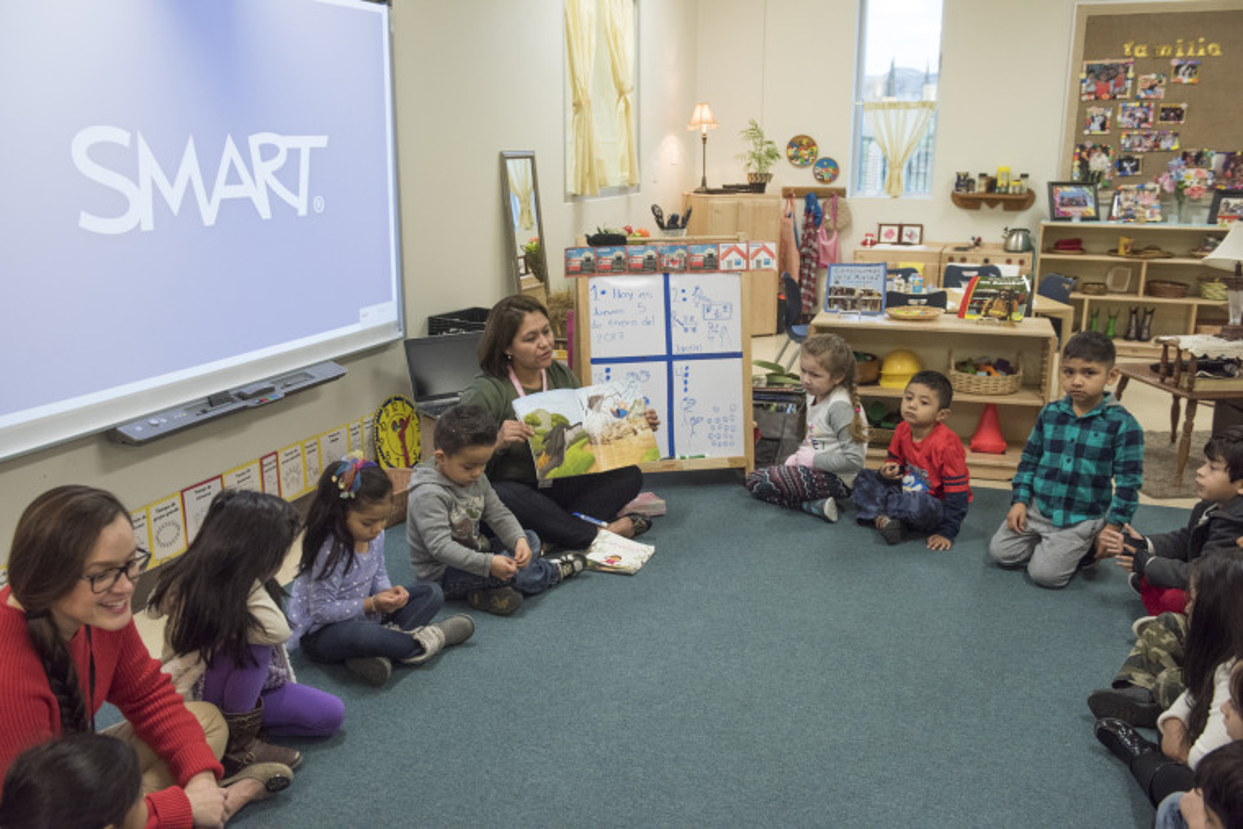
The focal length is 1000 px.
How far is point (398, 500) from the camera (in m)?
4.355
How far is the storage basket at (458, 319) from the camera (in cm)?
507.8
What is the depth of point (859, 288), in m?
5.258
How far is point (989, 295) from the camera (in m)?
5.016
